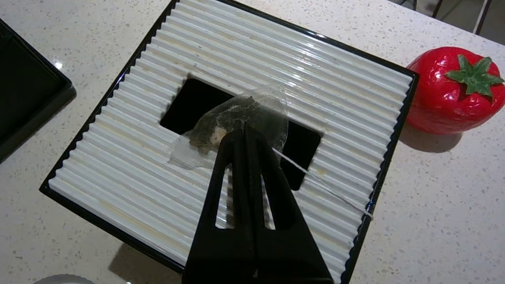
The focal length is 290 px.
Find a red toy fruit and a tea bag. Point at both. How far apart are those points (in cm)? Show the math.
Red toy fruit: at (452, 91), depth ≈ 24.0 cm
Tea bag: at (241, 114), depth ≈ 12.8 cm
Difference across the image ≈ 18.8 cm
Depth difference = 24.0 - 12.8 = 11.2 cm
Total distance = √(difference across the image² + depth difference²) = √(18.8² + 11.2²) = 21.9 cm
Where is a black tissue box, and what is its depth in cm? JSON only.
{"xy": [148, 165], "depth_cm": 12.9}
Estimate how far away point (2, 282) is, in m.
0.253
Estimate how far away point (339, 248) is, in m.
0.119
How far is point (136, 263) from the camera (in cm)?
26.1
